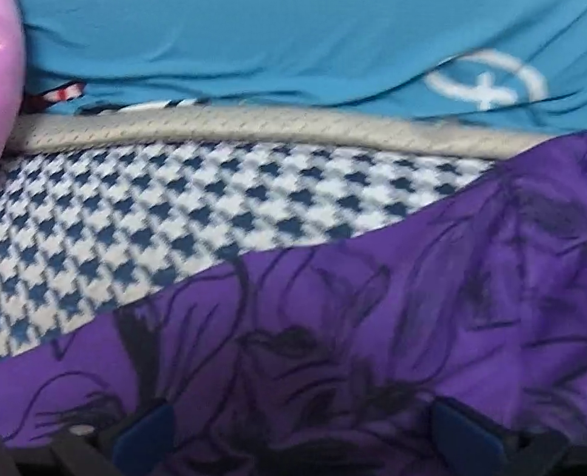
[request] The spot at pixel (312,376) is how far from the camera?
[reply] Approximately 15.1 cm.
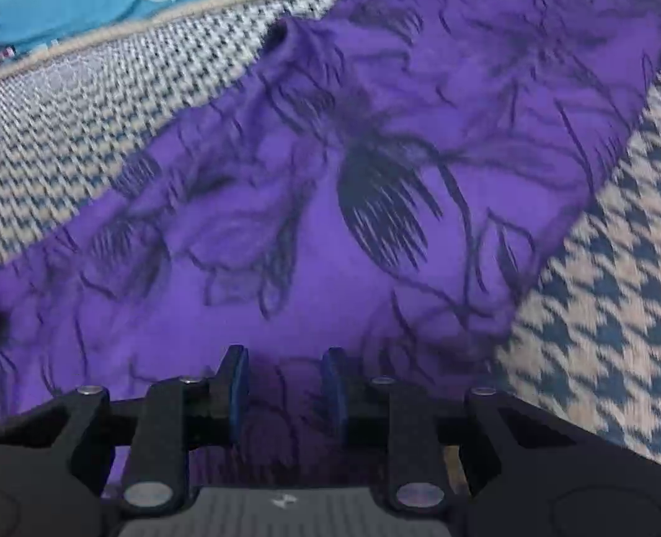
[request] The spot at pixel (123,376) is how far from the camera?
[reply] Approximately 17.0 cm.
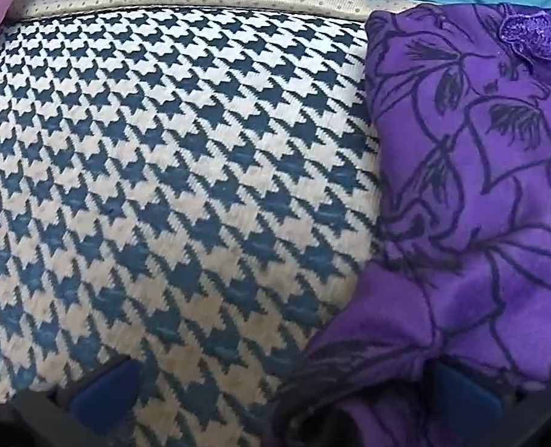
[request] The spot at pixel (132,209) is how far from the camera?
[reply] Approximately 19.6 cm.
